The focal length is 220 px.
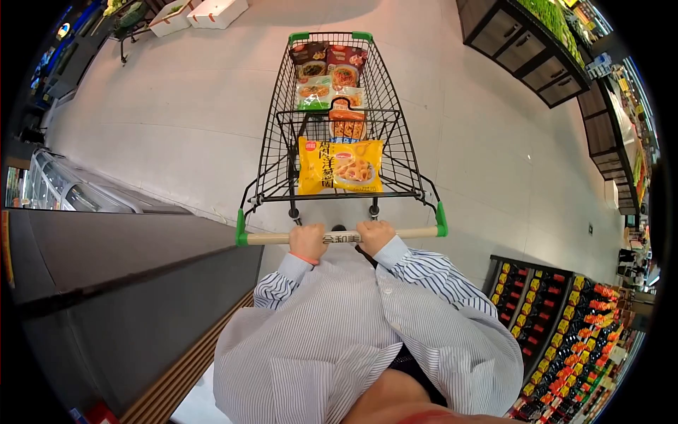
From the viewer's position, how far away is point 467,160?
4.645 feet

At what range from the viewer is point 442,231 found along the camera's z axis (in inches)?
19.55

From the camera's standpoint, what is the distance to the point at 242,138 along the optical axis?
1269 millimetres

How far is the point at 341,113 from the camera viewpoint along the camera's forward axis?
3.097 feet

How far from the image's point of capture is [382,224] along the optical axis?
1.563ft

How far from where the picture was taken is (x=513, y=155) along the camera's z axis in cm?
132.1

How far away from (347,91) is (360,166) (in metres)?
0.559

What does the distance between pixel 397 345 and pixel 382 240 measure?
0.298 meters

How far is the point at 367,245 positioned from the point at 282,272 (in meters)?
0.195

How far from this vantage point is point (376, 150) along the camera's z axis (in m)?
0.680

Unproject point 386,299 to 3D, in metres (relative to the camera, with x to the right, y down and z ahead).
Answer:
(0.067, 0.115, 0.265)

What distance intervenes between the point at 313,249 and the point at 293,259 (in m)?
0.048

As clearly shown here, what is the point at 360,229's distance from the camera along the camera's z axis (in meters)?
0.489

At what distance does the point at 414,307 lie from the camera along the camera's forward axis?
244 millimetres

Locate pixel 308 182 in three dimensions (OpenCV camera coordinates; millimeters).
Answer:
(-82, -92, 664)

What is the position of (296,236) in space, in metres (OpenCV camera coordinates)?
(-0.083, 0.053, 0.455)
